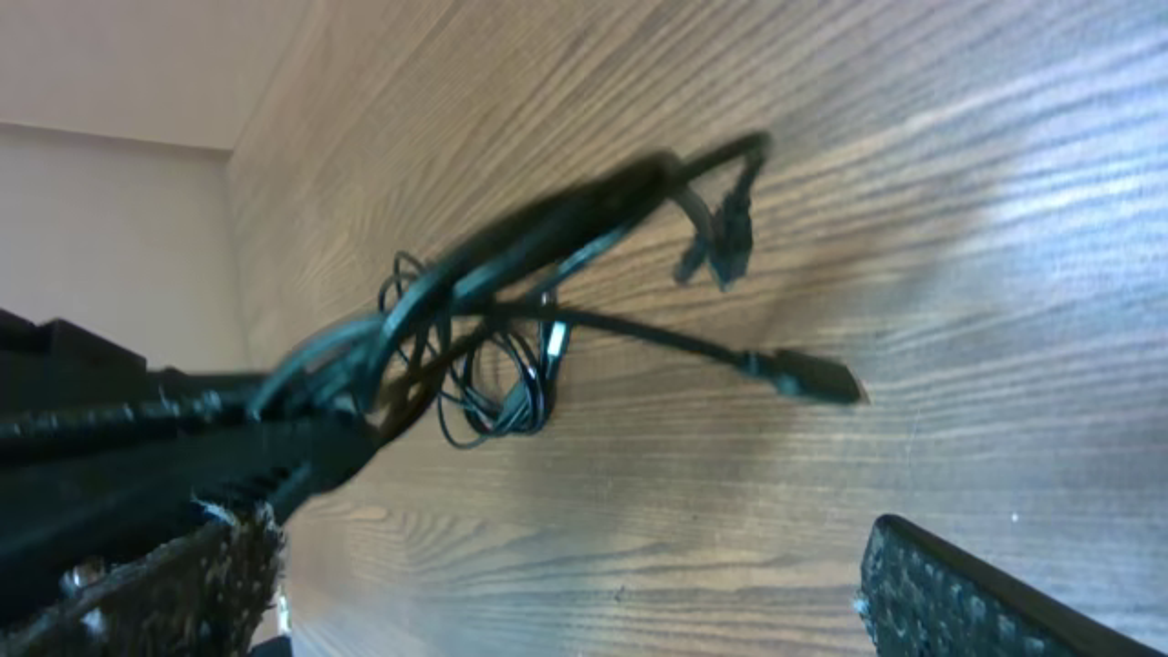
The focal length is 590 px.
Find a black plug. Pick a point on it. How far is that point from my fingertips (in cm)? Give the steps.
Where the fingertips would meet: pixel (577, 543), depth ≈ 9.5 cm
Black plug: pixel (805, 375), depth ≈ 24.8 cm
Ahead = object depth - fingertip depth = 24.8 - 9.5 = 15.3 cm
Right of the fingertips ≈ 9.5 cm
Down from the fingertips ≈ -1.4 cm
Distance = sqrt(ahead^2 + right^2 + down^2) = sqrt(15.3^2 + 9.5^2 + (-1.4)^2) = 18.1 cm
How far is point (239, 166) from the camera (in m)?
0.90
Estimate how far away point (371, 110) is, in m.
0.54
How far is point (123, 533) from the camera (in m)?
0.11
